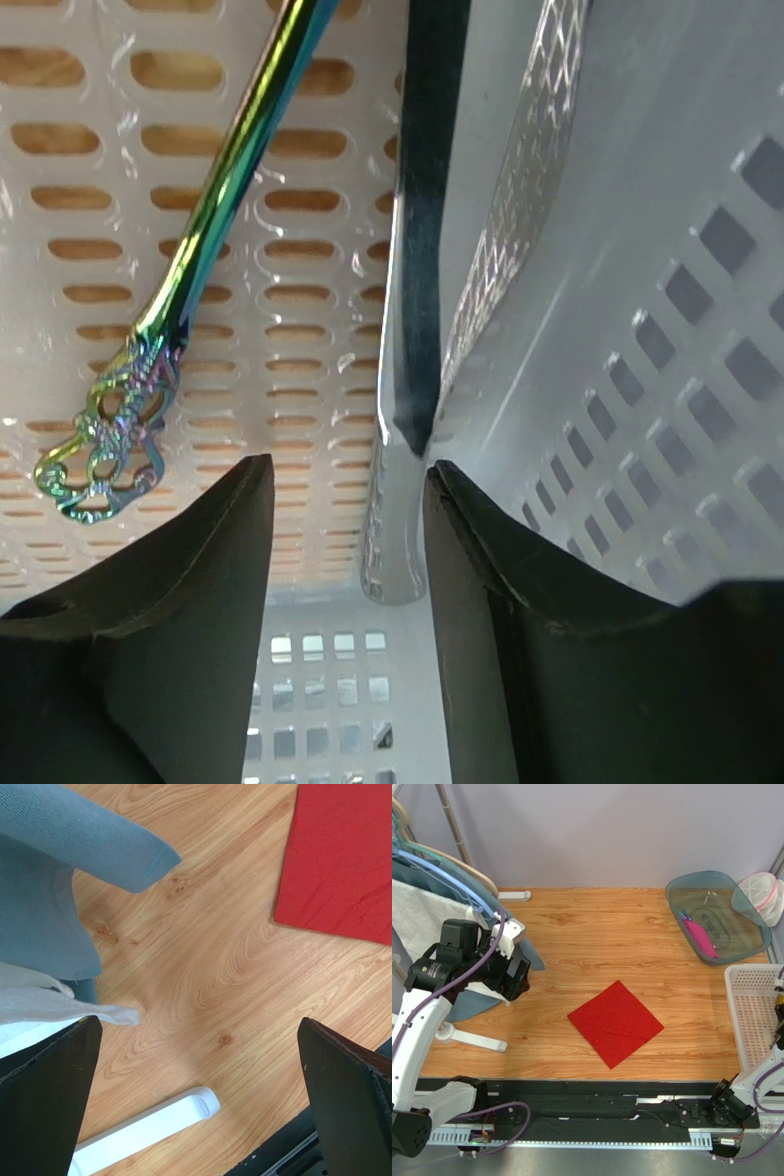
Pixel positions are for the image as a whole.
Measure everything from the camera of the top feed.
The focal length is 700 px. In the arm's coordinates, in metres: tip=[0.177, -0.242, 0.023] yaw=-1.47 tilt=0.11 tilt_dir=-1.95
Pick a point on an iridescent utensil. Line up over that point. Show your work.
Iridescent utensil: at (216, 245)
Going straight down, the gripper lands at: (341, 444)
Error right in the picture ≈ -0.018 m
Error up in the picture ≈ 0.062 m
Picture right, in the arm's axes = (cos(yaw), sin(yaw)) = (cos(-1.47), sin(-1.47)) = (0.101, -0.995)
Picture up, in the arm's axes = (-sin(yaw), cos(yaw)) = (0.995, 0.101)
Move = error right * picture right + error up * picture up = -0.018 * (0.101, -0.995) + 0.062 * (0.995, 0.101) = (0.060, 0.024) m
New position = tip + move = (0.177, -0.242) + (0.060, 0.024) = (0.237, -0.218) m
Distance to move = sqrt(0.060^2 + 0.024^2) = 0.065 m
Lined up before the move (within 0.02 m)? 0.065 >= 0.02, so no
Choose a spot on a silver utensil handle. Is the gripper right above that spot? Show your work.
Silver utensil handle: at (391, 548)
Going straight down, the gripper lands at: (341, 444)
Error right in the picture ≈ 0.013 m
Error up in the picture ≈ -0.054 m
Picture right, in the arm's axes = (cos(yaw), sin(yaw)) = (cos(-1.47), sin(-1.47)) = (0.101, -0.995)
Picture up, in the arm's axes = (-sin(yaw), cos(yaw)) = (0.995, 0.101)
Move = error right * picture right + error up * picture up = 0.013 * (0.101, -0.995) + (-0.054) * (0.995, 0.101) = (-0.052, -0.018) m
New position = tip + move = (0.177, -0.242) + (-0.052, -0.018) = (0.125, -0.260) m
Distance to move = sqrt((-0.052)^2 + (-0.018)^2) = 0.055 m
Lined up (within 0.02 m)? 0.055 >= 0.02, so no
